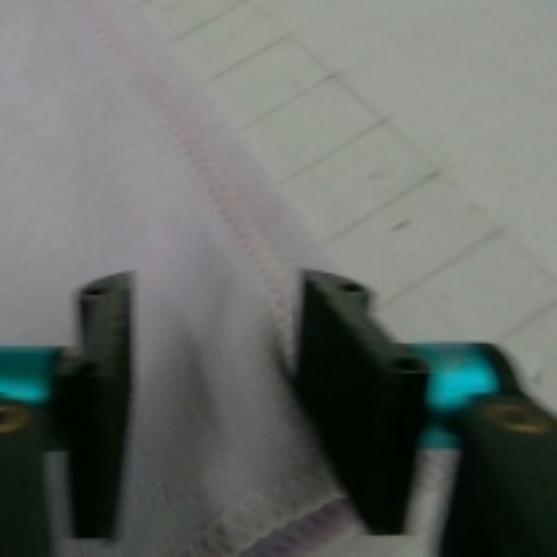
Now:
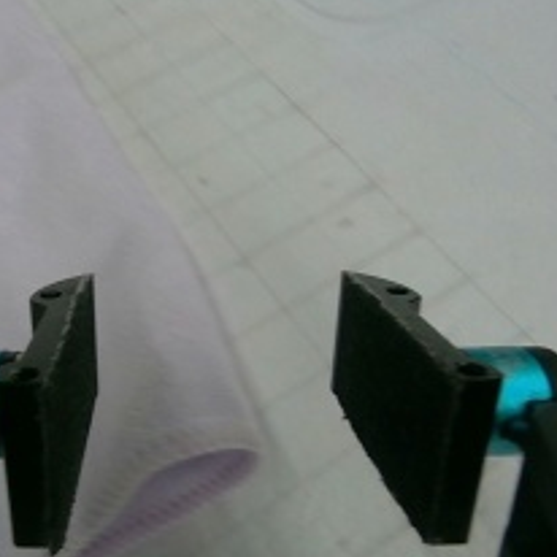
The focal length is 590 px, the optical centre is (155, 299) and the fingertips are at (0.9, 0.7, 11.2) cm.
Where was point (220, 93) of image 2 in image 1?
[243, 68]
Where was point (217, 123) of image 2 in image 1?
[240, 105]
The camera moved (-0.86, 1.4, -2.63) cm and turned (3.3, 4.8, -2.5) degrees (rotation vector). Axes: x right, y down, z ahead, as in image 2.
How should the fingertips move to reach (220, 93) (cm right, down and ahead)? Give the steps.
Same point in image 1: (243, 68)
Lens distortion: small
With the camera's turn undone = (243, 68) rotated by (-3.3, -4.8, 2.5) degrees = (201, 111)
Parallax in x = 201 - 220 = -19 px
Pixels from centre = 201 - 155 = 46 px
Depth = (focal length * move right - pixels from centre * move ahead) / parallax = (590 * (-0.86) - 46 * (-2.63)) / (-19) = (-507.4 - (-120.98)) / (-19) = -386.42 / (-19) = 20.3 cm
Right of the camera = (x - centre x) * depth / focal length = (220 - 155) * 20.3 / 590 = 2.2 cm
Down from the camera = (y - centre y) * depth / focal length = (93 - 299) * 20.3 / 590 = -7.1 cm
Offset = (right, down, depth) - fingertips = (2.2, -7.1, 20.3) - (0.9, 0.7, 11.2) = (1.3, -7.8, 9.1) cm
Between the fingers? no
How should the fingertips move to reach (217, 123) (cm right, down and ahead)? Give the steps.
Same point in image 1: (240, 105)
Lens distortion: small
With the camera's turn undone = (240, 105) rotated by (-3.3, -4.8, 2.5) degrees = (196, 146)
Parallax in y = 146 - 123 = 23 px
Pixels from centre = 146 - 299 = -153 px
Depth = (focal length * move down - pixels from centre * move ahead) / parallax = (590 * 1.4 - (-153) * (-2.63)) / 23 = (826 - 402.39) / 23 = 423.61 / 23 = 18.4 cm
Right of the camera = (x - centre x) * depth / focal length = (217 - 155) * 18.4 / 590 = 1.9 cm
Down from the camera = (y - centre y) * depth / focal length = (123 - 299) * 18.4 / 590 = -5.5 cm
Offset = (right, down, depth) - fingertips = (1.9, -5.5, 18.4) - (0.9, 0.7, 11.2) = (1.0, -6.2, 7.2) cm
Between the fingers? no
